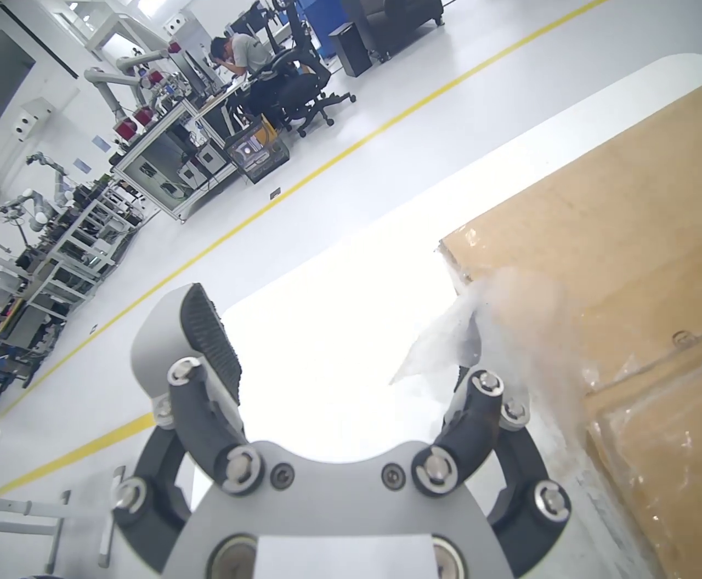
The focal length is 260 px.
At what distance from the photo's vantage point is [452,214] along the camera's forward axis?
399mm

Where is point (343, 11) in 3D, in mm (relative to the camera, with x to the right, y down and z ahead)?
(11, -3450, 2995)

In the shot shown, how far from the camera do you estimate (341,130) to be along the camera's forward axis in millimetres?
2275

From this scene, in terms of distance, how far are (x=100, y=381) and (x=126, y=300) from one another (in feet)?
3.316

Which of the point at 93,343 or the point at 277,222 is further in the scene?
the point at 93,343

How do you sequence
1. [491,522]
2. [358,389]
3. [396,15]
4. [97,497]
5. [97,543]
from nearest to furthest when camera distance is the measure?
1. [491,522]
2. [358,389]
3. [97,543]
4. [97,497]
5. [396,15]

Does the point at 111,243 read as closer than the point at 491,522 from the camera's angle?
No

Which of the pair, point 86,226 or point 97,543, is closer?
point 97,543

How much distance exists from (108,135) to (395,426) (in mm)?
6376

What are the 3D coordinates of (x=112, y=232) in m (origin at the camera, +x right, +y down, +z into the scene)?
(-3.705, -0.965, 4.037)

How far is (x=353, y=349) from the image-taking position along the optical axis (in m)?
0.362

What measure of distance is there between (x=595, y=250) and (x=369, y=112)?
2.557 metres

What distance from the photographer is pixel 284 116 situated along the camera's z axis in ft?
8.644

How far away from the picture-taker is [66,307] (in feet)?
12.464

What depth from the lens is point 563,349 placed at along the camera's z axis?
113 mm

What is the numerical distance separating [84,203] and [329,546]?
5545 mm

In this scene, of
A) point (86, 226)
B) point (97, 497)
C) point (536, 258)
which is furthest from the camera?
point (86, 226)

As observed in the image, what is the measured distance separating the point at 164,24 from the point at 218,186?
11.054ft

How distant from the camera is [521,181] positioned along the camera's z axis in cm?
36.6

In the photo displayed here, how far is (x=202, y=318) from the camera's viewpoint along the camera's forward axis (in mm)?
97

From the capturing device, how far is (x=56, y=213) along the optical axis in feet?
11.333

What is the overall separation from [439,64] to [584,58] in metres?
1.115

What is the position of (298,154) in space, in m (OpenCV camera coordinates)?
(-0.411, -1.301, 2.456)
